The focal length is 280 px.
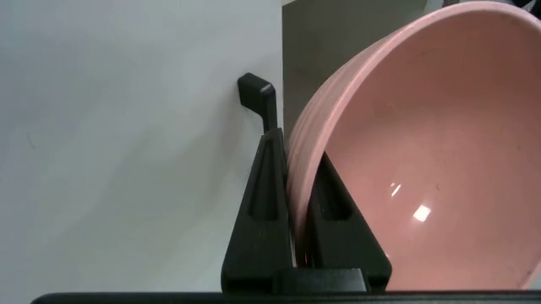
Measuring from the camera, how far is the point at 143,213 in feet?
0.466

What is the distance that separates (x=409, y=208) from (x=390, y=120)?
0.060m

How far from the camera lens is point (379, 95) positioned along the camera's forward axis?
0.139 meters

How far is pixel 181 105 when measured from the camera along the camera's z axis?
135 millimetres

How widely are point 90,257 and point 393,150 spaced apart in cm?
17.2

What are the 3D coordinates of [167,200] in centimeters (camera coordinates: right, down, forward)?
(-5.7, 2.4, 15.1)

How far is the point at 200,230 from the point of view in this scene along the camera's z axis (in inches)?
7.54

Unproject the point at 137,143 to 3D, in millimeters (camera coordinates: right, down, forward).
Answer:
(-60, -6, 123)

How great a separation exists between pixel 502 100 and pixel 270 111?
0.124 m

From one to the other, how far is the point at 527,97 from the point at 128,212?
0.206 m

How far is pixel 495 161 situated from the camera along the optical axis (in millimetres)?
160

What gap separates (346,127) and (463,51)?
61 millimetres

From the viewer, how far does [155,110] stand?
13.1cm

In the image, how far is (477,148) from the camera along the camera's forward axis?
161 millimetres

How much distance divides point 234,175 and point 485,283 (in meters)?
0.164

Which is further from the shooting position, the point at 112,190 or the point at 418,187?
the point at 418,187

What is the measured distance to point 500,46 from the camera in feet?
0.392

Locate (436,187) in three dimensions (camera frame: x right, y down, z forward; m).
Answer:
(0.103, 0.018, 0.172)

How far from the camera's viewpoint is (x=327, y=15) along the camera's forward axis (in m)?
0.558

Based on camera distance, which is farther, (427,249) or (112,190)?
(427,249)
